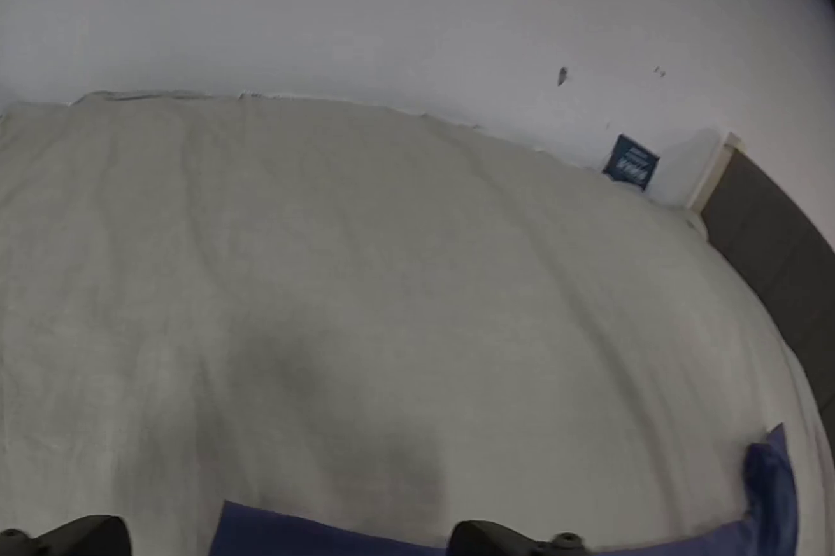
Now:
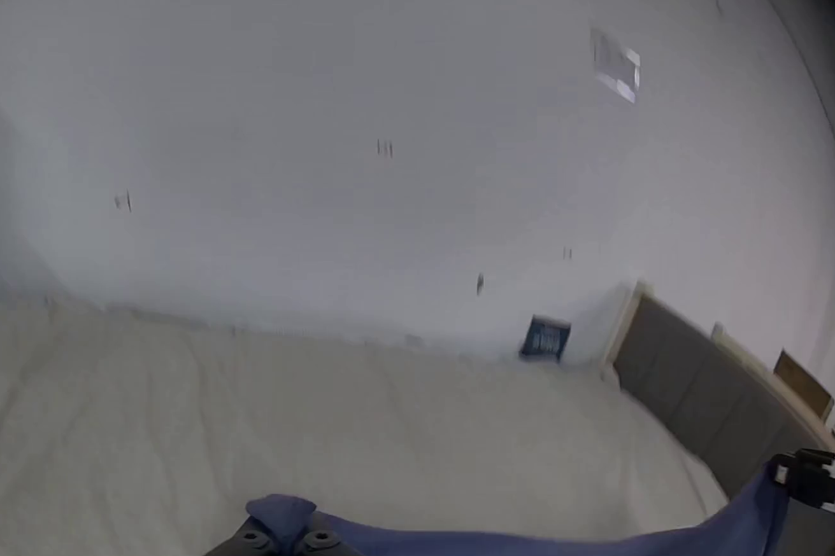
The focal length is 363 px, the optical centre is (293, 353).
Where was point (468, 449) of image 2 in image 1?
[592, 249]
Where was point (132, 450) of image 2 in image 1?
[65, 228]
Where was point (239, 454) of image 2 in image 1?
[248, 214]
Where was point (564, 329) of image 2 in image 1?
[652, 159]
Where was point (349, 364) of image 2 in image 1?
[409, 131]
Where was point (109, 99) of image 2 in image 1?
out of view
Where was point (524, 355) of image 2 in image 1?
[609, 175]
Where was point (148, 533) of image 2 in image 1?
[62, 359]
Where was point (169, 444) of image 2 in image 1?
[126, 211]
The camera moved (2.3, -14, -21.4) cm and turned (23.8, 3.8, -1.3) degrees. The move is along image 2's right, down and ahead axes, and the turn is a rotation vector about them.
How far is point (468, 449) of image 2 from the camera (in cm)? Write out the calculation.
Match in image 1: (592, 249)
Lens distortion: too large to triangulate
Depth by eye ≈ 57.9 cm
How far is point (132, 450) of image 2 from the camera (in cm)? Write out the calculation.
Match in image 1: (65, 228)
Lens distortion: too large to triangulate
Depth by eye ≈ 47.9 cm
